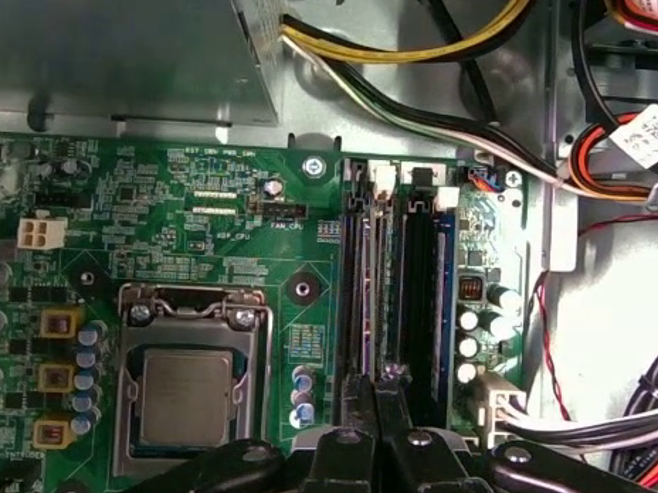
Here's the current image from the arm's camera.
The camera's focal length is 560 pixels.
Which vertical rule-of-thirds line is the square processor socket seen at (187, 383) nearer to: right or left? left
Sweeping your eyes across from the left edge, would the square processor socket be seen before or after the midpoint? before
